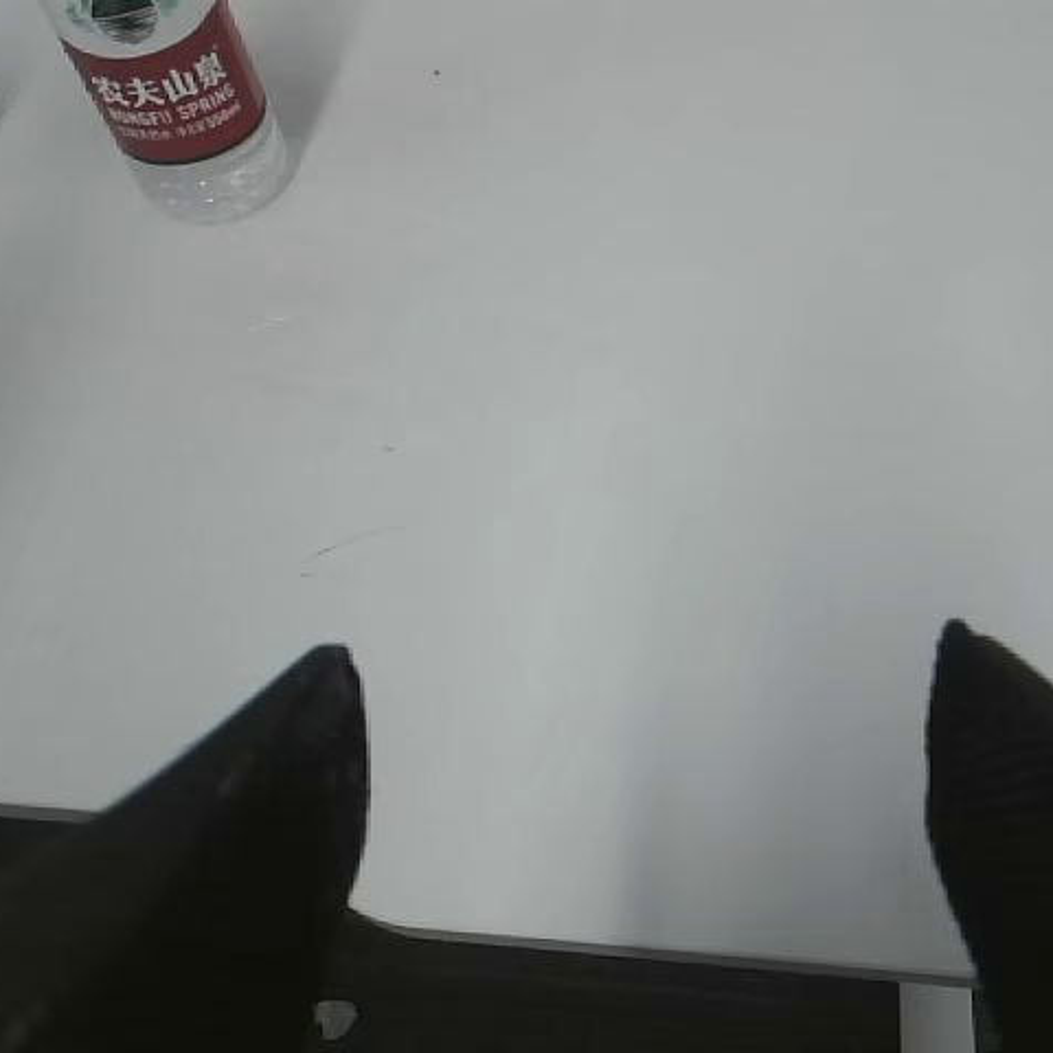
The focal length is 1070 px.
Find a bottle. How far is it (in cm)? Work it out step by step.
Location: (176, 106)
Edges: (109, 126), (248, 56)
Size in pixels = √((248 − 109)² + (126 − 56)²) = 156 px
Actual size ≈ 6.0 cm
Depth = focal length × actual size ÷ size in pixels = 1070 × 6.0 ÷ 156 = 41.2 cm
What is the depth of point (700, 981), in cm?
31.8
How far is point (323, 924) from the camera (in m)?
0.11
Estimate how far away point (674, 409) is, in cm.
40.7
